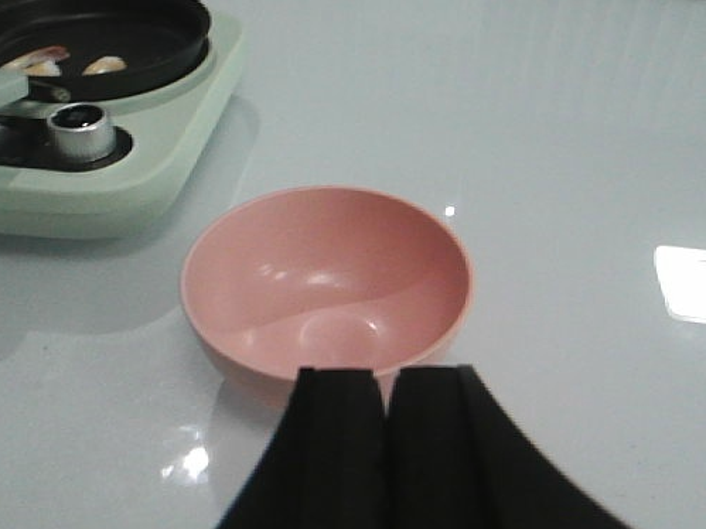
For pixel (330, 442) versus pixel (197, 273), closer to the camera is pixel (330, 442).
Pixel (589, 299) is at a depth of 40.2 cm.
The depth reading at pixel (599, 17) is 73.7 cm.
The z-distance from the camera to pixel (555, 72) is 63.0 cm.
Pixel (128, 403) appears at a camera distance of 34.0 cm.
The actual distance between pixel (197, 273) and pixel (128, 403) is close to 6.9 cm.
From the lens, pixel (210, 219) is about 44.9 cm away.
